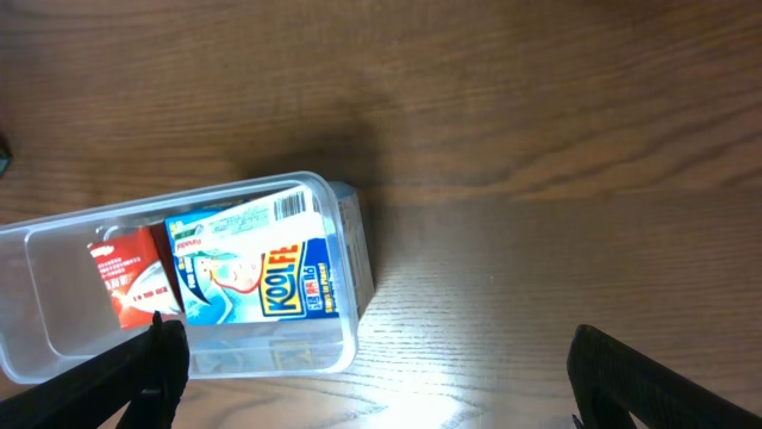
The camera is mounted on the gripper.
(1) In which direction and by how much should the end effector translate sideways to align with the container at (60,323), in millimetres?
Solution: 299 mm to the left
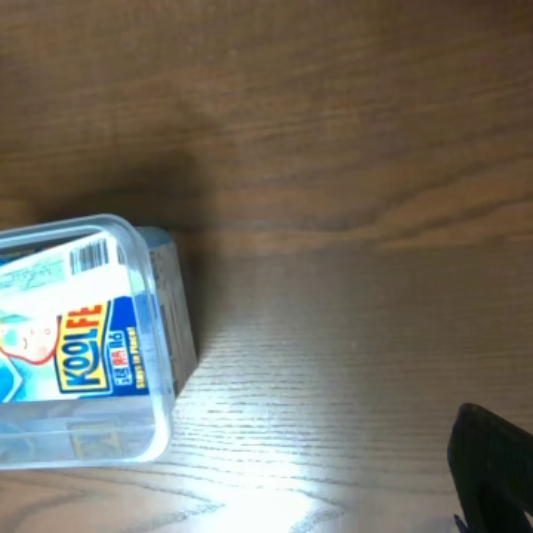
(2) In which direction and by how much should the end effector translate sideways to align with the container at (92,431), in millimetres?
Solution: 80 mm to the left
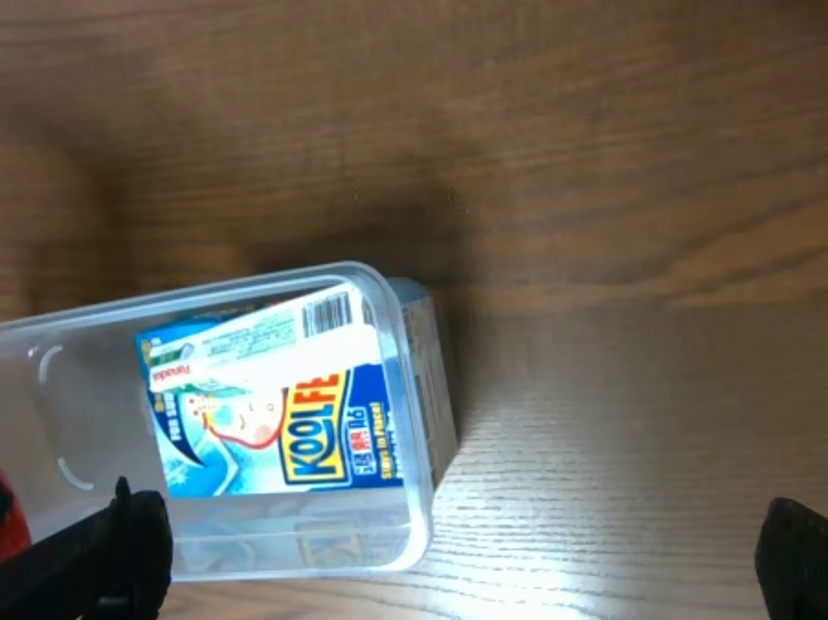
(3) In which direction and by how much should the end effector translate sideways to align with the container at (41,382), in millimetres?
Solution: 290 mm to the left
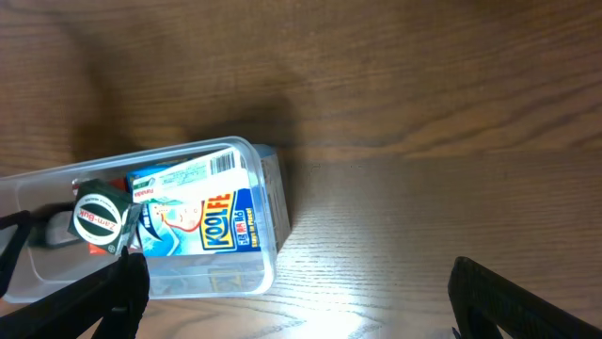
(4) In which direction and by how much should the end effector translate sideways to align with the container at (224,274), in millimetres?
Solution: 77 mm to the left
